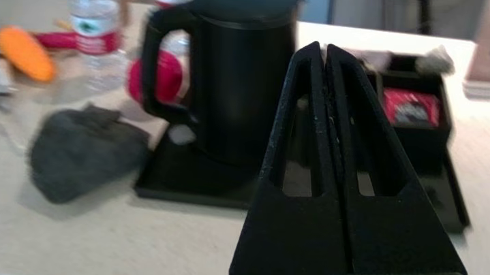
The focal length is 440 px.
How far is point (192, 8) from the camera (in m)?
0.443
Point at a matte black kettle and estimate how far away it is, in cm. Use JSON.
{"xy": [238, 20], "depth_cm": 43.2}
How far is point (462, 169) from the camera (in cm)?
53.0
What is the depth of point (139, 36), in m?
0.805
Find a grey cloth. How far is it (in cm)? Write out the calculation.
Location: (89, 149)
Edges: (31, 171), (131, 125)
Size in the image = √((131 − 31)² + (171 − 125)²) = 110 px
True size ≈ 11.6 cm
Depth = focal length × true size ÷ size in the image = 440 × 11.6 ÷ 110 = 46.4 cm
